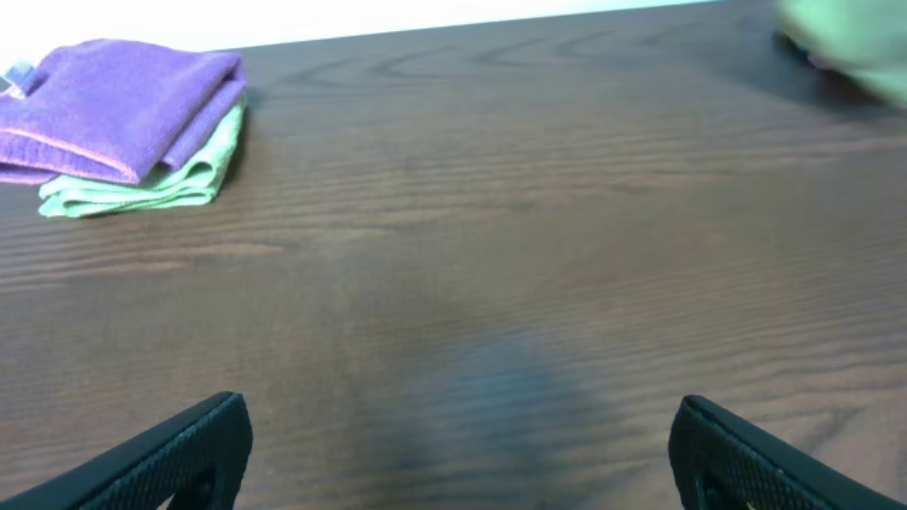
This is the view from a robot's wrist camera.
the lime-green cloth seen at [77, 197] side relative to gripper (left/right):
Left
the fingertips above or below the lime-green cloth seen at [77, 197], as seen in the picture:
Below
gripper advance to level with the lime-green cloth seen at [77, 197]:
22.8 centimetres
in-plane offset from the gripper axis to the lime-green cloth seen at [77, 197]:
26.2 centimetres to the left; 3.0 centimetres down
